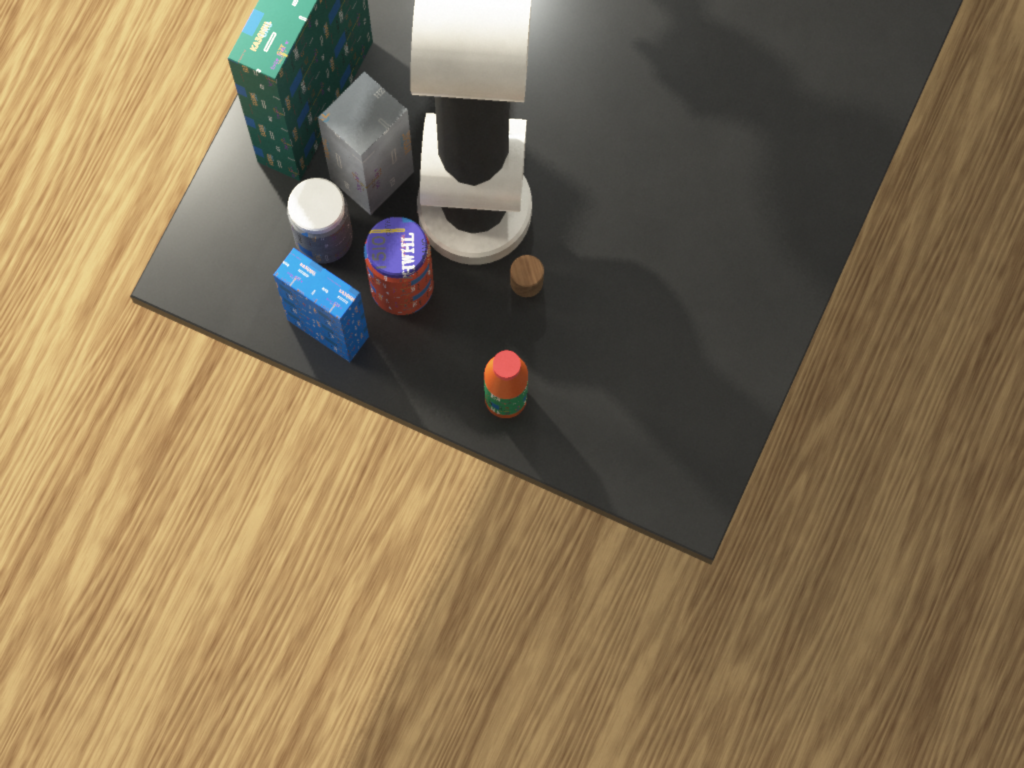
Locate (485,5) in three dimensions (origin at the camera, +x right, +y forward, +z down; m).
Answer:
(-0.025, 2.152, -0.360)

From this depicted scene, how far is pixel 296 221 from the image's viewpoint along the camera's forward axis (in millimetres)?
2513

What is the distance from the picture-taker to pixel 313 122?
258.6cm

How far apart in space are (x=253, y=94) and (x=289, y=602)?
112.9 cm

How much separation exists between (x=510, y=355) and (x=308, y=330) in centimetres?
27.0

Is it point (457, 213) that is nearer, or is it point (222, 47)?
point (457, 213)

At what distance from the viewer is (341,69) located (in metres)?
2.603

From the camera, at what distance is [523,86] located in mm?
2156

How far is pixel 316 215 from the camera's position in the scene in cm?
251.4

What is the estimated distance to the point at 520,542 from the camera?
3.384 meters

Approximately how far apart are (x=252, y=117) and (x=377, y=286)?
0.761 ft

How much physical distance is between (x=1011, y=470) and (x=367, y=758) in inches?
41.65

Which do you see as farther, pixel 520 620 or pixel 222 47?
pixel 222 47

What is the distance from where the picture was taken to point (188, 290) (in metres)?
2.614

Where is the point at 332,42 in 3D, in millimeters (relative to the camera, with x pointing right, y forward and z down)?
(-199, 2509, -379)

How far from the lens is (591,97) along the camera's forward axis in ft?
8.788

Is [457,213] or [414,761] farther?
[414,761]
